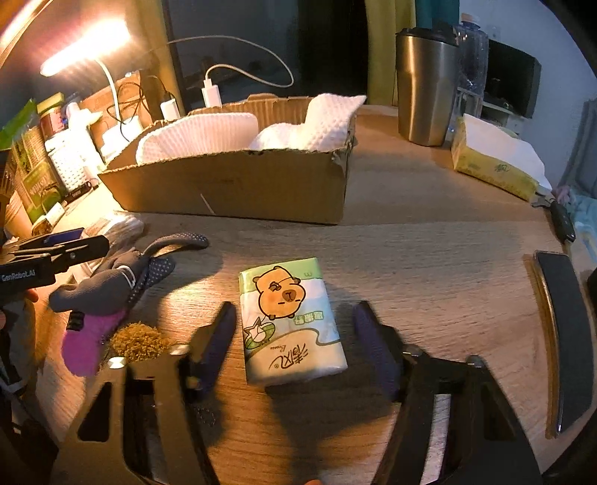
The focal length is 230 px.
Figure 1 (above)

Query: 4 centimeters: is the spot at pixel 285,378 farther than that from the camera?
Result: yes
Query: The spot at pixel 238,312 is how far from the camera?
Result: 13.7 centimeters
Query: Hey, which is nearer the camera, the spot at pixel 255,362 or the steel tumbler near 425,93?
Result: the spot at pixel 255,362
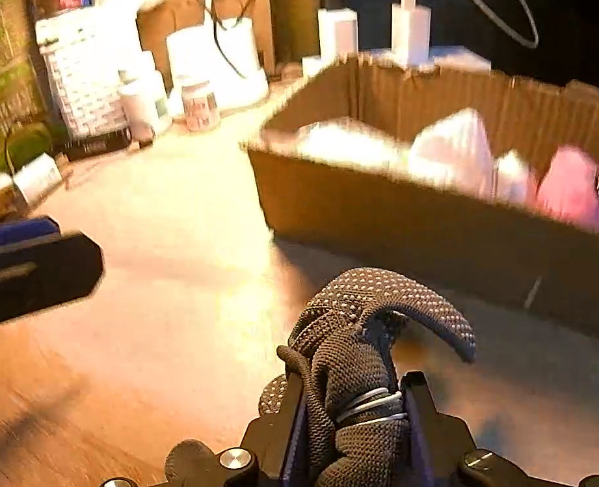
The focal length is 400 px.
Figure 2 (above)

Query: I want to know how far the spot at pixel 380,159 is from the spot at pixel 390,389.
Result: 10.6 centimeters
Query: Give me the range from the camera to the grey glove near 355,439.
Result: 9.2 centimeters
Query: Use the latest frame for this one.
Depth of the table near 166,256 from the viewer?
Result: 23.3 centimeters
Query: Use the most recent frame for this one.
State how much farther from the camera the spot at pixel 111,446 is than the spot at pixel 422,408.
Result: 5.8 centimeters
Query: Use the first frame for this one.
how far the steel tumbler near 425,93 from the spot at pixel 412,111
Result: 3.4 centimeters
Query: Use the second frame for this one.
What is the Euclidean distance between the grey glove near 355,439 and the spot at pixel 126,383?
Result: 12.8 centimeters
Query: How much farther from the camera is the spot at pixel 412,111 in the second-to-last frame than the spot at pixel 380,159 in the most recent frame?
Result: 6.1 centimeters
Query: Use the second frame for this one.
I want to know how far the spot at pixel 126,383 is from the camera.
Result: 17.3 centimeters
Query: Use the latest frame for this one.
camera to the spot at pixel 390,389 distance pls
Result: 10.4 centimeters
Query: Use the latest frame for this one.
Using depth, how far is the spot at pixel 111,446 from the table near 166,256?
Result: 11.6 centimeters
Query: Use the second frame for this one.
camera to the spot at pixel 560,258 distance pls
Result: 13.3 centimeters
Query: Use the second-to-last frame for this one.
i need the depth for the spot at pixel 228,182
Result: 15.5 centimeters
